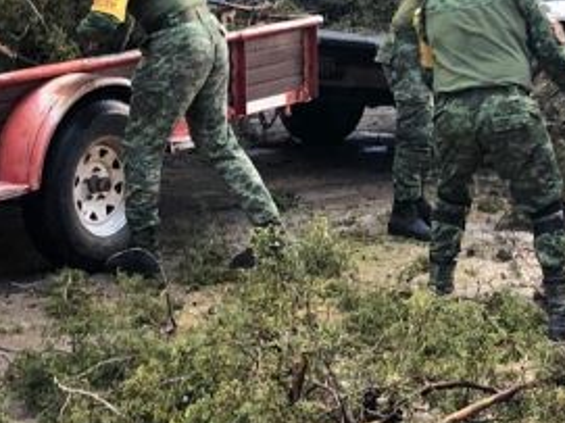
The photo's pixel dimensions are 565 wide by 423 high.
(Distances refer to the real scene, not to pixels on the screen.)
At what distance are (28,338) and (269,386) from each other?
102 inches

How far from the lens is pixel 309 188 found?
10179 mm

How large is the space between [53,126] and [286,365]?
308 centimetres

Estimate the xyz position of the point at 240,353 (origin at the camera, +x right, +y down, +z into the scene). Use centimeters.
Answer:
(-12, 41, 467)

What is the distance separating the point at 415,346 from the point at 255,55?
4020 mm

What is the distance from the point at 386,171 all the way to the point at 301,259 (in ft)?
20.0

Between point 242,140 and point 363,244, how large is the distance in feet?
11.3

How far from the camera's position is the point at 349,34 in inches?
383

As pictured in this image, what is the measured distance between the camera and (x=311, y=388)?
449 cm

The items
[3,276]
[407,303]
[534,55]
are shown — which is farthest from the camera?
[3,276]

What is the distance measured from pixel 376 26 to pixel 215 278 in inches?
113

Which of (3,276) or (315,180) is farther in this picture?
(315,180)

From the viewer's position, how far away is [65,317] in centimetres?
677

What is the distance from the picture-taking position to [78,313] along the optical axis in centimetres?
679

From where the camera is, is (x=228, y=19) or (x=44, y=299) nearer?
(x=44, y=299)

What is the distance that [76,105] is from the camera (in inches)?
298

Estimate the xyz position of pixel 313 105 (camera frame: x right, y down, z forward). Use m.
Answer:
(0.22, -0.76, 11.32)

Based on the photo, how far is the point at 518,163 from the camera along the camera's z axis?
6543 millimetres

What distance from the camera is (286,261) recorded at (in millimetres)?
4731

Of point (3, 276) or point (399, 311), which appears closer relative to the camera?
point (399, 311)

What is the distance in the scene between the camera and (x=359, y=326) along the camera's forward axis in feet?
18.8

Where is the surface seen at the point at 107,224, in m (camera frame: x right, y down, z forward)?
(-0.85, 0.06, 7.84)

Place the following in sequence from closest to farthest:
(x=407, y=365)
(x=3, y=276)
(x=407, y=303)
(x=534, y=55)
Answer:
(x=407, y=365)
(x=407, y=303)
(x=534, y=55)
(x=3, y=276)
